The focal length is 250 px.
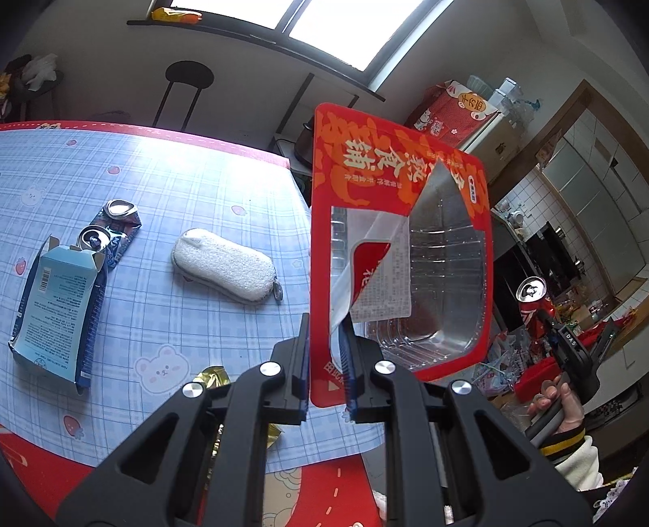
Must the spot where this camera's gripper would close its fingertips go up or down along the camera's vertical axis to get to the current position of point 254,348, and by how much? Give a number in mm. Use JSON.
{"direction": "down", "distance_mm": 80}

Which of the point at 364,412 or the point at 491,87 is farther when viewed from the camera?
the point at 491,87

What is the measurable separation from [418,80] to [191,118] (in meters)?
1.45

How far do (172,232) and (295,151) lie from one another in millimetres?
1087

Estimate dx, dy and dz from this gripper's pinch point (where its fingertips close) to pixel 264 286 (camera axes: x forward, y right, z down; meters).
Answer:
(0.216, -0.086, 0.003)

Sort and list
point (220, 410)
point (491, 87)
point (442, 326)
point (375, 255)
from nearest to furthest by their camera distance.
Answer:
point (220, 410), point (375, 255), point (442, 326), point (491, 87)

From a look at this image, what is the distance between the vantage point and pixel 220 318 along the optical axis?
0.30 meters

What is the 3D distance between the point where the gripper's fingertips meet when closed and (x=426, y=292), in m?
0.06

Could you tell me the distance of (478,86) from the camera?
1075 mm

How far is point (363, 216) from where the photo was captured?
11.6 cm

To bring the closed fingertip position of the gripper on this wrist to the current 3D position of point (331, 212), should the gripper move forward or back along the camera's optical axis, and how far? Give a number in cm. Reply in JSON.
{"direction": "back", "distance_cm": 2.1}

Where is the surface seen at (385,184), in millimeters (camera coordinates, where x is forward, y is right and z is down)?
(119, 31, -38)

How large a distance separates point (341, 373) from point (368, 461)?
0.937 ft

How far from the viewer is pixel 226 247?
13.74 inches

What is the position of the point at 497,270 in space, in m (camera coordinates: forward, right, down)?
(2.634, 2.190, 0.136)

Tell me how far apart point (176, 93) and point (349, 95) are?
1.01 metres

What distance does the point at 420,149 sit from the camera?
127 mm

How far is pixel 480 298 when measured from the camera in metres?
0.14

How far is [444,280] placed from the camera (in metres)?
0.14

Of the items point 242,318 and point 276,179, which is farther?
point 276,179

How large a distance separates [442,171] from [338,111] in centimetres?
7.0

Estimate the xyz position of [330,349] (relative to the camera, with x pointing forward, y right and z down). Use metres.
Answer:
(0.104, 0.003, 0.039)

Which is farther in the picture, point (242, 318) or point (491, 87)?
point (491, 87)

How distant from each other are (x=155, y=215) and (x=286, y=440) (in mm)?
376

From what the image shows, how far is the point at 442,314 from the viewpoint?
0.473ft

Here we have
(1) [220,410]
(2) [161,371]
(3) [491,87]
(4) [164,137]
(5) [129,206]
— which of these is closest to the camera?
(1) [220,410]

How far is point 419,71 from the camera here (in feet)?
3.98
